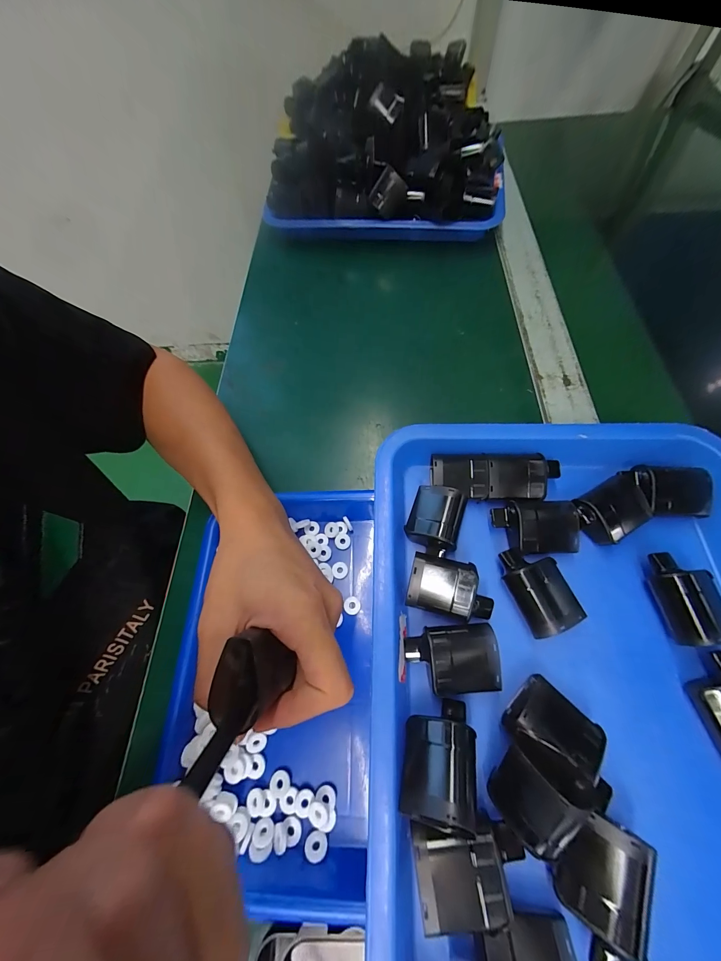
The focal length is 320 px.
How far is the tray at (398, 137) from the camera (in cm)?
48.8
